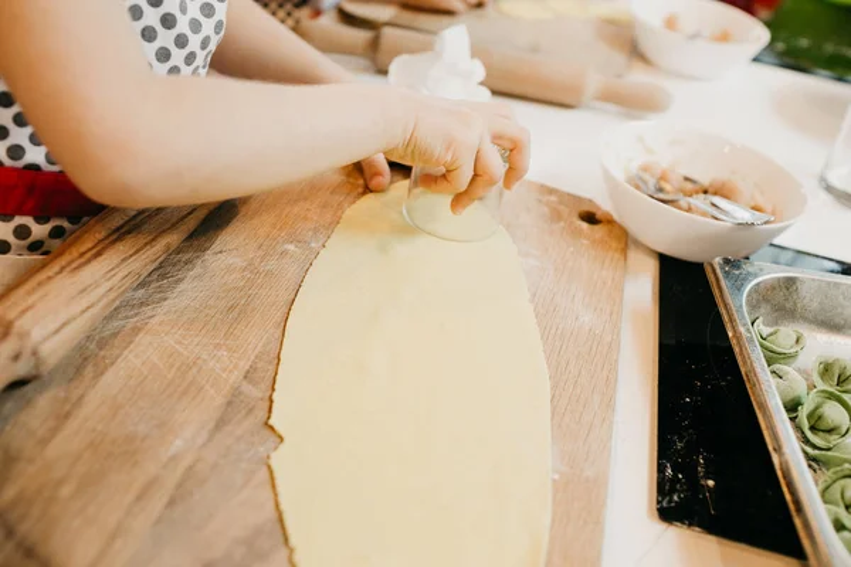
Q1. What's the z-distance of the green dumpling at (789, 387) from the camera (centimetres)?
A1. 68 centimetres

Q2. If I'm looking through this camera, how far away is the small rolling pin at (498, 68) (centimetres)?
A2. 98 centimetres

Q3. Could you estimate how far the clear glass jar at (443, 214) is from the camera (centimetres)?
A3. 79 centimetres

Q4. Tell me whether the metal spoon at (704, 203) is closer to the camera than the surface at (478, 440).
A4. No

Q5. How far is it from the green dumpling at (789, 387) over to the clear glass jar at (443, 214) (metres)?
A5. 0.29 metres

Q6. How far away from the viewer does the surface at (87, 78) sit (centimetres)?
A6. 57 centimetres

